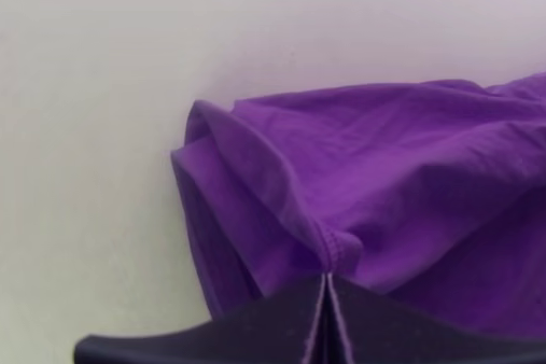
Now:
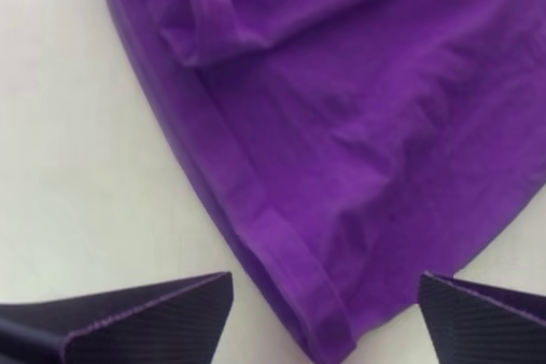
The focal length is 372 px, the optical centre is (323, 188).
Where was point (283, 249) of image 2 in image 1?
out of view
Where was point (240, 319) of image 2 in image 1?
out of view
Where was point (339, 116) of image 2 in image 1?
out of view
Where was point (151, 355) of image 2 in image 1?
on the gripper
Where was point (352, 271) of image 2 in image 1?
out of view
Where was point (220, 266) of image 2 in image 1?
out of view
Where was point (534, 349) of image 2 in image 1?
on the gripper
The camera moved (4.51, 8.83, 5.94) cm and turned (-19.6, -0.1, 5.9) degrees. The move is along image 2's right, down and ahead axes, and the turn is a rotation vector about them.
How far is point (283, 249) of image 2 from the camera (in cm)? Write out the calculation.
Match in image 1: out of view, so can't triangulate
Depth by eye ≈ 16.1 cm
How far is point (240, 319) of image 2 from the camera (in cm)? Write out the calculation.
Match in image 1: out of view, so can't triangulate
Depth by eye ≈ 17.8 cm
